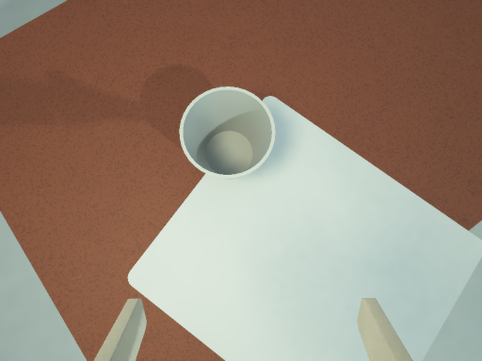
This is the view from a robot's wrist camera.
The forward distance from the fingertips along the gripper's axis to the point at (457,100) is 28.3 centimetres.
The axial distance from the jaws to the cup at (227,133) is 24.3 centimetres.
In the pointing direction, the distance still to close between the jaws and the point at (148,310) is 13.3 centimetres.
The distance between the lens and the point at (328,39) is 36.6 centimetres.
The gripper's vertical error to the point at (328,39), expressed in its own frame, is 10.0 centimetres up.
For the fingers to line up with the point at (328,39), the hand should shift 9.8 centimetres right.
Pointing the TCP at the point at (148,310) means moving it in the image down.
